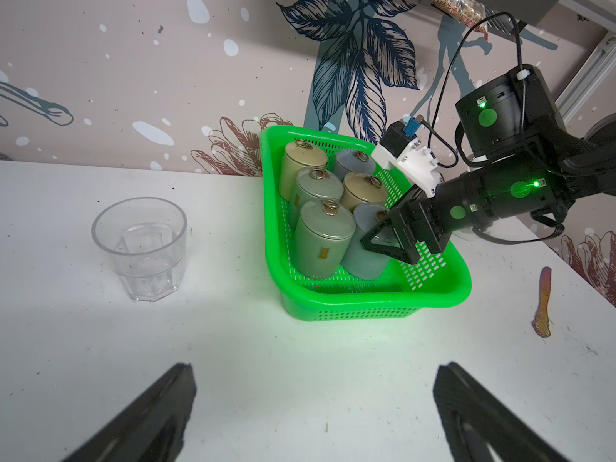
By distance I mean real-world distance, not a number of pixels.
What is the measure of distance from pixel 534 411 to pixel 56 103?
80.0cm

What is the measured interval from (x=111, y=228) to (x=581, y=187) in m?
0.436

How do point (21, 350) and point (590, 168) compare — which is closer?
point (590, 168)

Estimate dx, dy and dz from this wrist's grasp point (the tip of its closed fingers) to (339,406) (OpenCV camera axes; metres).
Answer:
(0.031, 0.127, 0.185)

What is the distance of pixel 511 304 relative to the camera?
0.455 meters

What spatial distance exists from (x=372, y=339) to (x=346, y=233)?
0.450 ft

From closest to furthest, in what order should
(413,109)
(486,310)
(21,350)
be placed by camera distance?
(21,350)
(486,310)
(413,109)

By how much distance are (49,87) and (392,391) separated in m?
0.628

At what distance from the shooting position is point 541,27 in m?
0.539

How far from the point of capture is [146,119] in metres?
0.461

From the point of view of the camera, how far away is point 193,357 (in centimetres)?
28.2

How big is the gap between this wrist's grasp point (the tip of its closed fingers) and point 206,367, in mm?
229

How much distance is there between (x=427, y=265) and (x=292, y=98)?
0.380 meters

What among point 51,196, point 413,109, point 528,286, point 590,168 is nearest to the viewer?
point 590,168

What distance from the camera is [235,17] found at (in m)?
0.405

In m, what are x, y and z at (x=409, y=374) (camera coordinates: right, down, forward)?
(0.126, 0.167, 0.322)

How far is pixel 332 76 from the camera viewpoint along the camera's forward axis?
50.2 centimetres

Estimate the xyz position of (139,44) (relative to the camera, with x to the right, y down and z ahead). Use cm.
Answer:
(-25.4, -26.6, 39.6)

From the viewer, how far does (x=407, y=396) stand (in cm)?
30.3

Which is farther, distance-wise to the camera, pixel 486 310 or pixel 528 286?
pixel 528 286

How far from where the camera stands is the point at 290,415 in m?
0.266

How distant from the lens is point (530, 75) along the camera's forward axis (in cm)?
21.6

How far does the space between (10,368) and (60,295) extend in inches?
2.84

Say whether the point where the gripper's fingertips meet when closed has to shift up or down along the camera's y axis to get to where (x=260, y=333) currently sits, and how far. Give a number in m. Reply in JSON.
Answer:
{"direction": "down", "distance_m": 0.066}

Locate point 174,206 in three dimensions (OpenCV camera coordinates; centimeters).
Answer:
(-15.1, -2.6, 30.0)

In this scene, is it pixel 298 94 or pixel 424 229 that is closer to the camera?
pixel 424 229

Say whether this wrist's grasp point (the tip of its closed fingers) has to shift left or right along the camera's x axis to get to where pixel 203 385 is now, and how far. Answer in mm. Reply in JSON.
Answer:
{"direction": "left", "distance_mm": 107}
